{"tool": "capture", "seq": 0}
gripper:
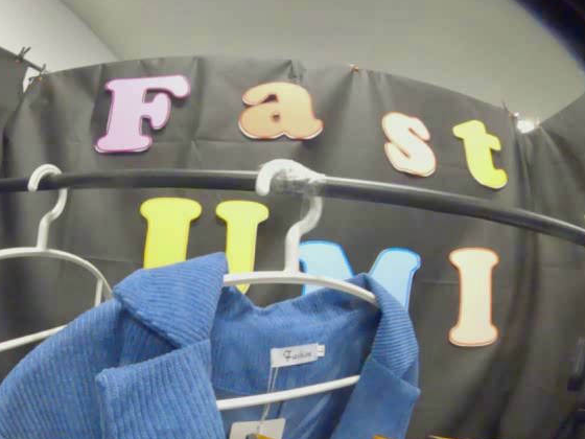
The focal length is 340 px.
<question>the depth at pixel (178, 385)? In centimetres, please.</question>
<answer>Depth: 12.2 cm.</answer>
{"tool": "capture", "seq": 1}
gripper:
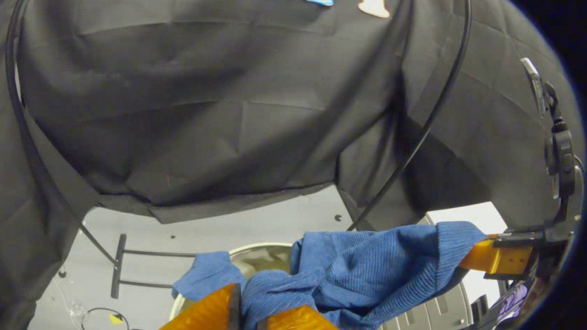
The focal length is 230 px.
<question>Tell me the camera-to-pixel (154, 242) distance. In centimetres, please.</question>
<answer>Looks like 87.0 cm.</answer>
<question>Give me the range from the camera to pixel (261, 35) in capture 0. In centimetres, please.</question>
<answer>I'd estimate 234.2 cm.</answer>
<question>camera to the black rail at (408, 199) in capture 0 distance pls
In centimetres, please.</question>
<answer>That's 26.7 cm.</answer>
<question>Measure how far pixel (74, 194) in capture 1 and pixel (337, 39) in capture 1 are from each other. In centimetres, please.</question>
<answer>Roughly 144.2 cm.</answer>
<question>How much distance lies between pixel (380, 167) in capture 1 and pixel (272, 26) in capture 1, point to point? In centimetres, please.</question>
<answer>I get 95.5 cm.</answer>
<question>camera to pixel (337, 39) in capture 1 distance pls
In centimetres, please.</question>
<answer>Its depth is about 71.1 cm.</answer>
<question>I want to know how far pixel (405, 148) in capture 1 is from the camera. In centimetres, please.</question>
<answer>106.6 cm.</answer>
